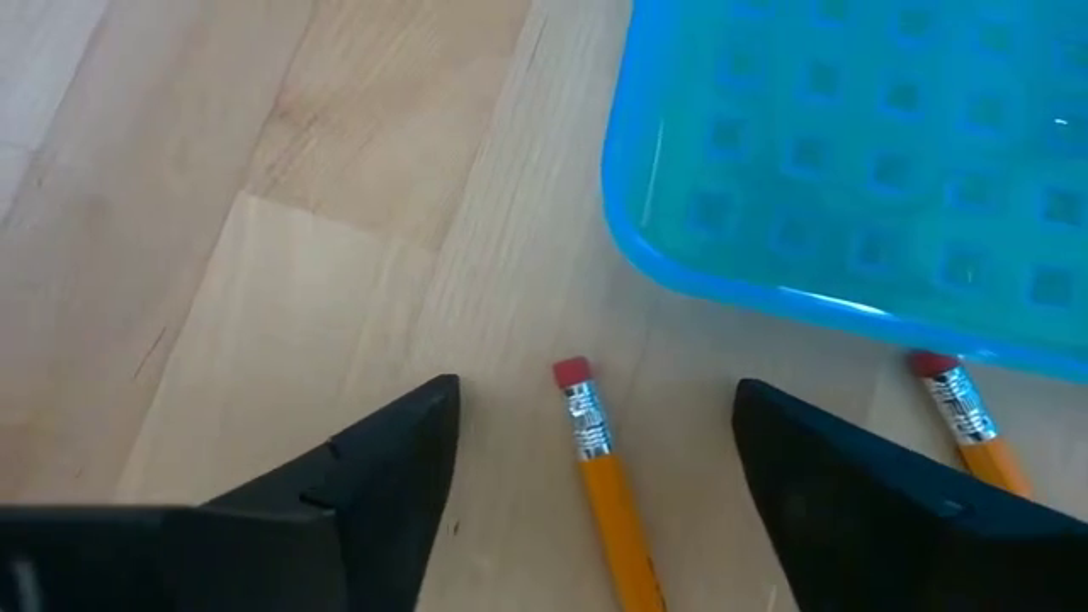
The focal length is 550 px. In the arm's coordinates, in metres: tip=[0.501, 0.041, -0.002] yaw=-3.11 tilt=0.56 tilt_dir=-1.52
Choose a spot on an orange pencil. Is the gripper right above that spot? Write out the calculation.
Orange pencil: at (602, 485)
Where the gripper would land: (600, 407)
Offset right in the picture: about 0.000 m
Offset up in the picture: about -0.015 m
Picture right, in the arm's axes = (cos(yaw), sin(yaw)) = (cos(-3.11), sin(-3.11)) = (-1.000, -0.032)
Picture up, in the arm's axes = (-sin(yaw), cos(yaw)) = (0.032, -1.000)
Move = offset right * picture right + offset up * picture up = 0.000 * (-1.000, -0.032) + (-0.015) * (0.032, -1.000) = (0.000, 0.015) m
New position = tip + move = (0.501, 0.041) + (0.000, 0.015) = (0.501, 0.056) m
Distance to move = sqrt(0.000^2 + 0.015^2) = 0.015 m
Lined up (within 0.02 m)? 0.015 < 0.02, so yes
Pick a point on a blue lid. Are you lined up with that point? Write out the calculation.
Blue lid: at (850, 162)
Where the gripper would land: (600, 407)
Offset right in the picture: about 0.051 m
Offset up in the picture: about 0.047 m
Picture right, in the arm's axes = (cos(yaw), sin(yaw)) = (cos(-3.11), sin(-3.11)) = (-1.000, -0.032)
Picture up, in the arm's axes = (-sin(yaw), cos(yaw)) = (0.032, -1.000)
Move = offset right * picture right + offset up * picture up = 0.051 * (-1.000, -0.032) + 0.047 * (0.032, -1.000) = (-0.049, -0.049) m
New position = tip + move = (0.501, 0.041) + (-0.049, -0.049) = (0.452, -0.008) m
Distance to move = sqrt((-0.049)^2 + (-0.049)^2) = 0.069 m
Lined up (within 0.02 m)? 0.069 >= 0.02, so no
